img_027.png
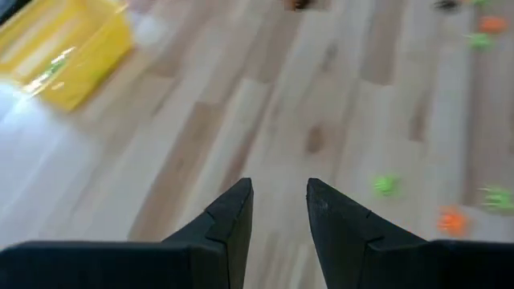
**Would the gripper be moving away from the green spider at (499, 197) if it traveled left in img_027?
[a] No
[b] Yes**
[b]

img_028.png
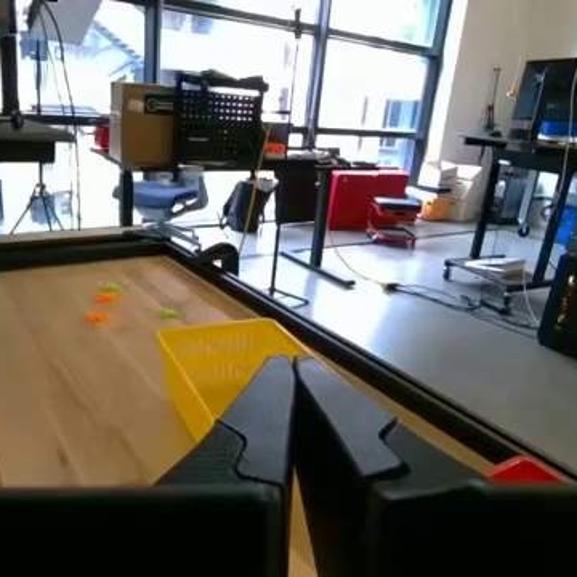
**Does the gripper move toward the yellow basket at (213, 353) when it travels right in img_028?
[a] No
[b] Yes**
[a]

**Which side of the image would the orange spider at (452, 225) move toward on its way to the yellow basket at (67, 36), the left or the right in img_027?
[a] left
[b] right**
[a]

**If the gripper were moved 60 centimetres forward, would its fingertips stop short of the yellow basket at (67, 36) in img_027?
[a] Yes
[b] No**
[b]

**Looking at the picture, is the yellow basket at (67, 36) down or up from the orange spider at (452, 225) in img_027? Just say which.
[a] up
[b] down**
[a]

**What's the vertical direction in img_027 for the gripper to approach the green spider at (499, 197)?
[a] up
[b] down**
[b]

